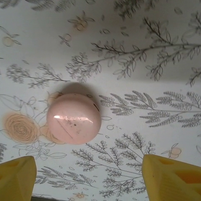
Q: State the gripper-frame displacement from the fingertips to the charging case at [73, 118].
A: left 0.5 inches, up 0.0 inches and forward 1.9 inches
